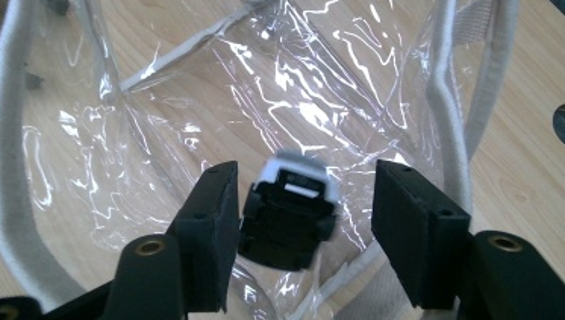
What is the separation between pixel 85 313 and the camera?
6.0 cm

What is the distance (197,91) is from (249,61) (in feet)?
0.179

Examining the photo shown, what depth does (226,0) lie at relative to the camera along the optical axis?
0.319 m

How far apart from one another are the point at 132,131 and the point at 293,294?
18.9 cm

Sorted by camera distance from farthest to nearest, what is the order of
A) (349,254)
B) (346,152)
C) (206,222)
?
(346,152)
(349,254)
(206,222)

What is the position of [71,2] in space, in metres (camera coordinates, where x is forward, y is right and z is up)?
(0.301, -0.195, 0.146)

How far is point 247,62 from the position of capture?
0.300m

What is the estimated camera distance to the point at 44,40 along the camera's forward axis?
0.967 feet

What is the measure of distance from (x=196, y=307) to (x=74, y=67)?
0.974 feet

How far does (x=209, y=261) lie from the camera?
7.1cm

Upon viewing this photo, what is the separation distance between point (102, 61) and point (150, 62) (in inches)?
1.69

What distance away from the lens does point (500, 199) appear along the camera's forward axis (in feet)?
0.943

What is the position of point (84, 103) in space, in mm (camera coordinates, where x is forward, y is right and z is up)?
(282, -172, 48)

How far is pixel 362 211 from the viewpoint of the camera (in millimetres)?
275

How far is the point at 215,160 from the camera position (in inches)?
10.88

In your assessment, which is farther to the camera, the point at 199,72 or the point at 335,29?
the point at 335,29

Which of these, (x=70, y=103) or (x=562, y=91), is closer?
(x=70, y=103)

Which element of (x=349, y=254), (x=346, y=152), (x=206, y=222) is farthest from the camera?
(x=346, y=152)

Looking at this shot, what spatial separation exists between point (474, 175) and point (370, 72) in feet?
0.430

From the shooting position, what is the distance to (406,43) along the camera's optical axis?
1.043ft

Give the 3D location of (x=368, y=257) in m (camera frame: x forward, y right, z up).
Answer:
(0.264, 0.069, -0.078)

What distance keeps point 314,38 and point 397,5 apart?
95 millimetres
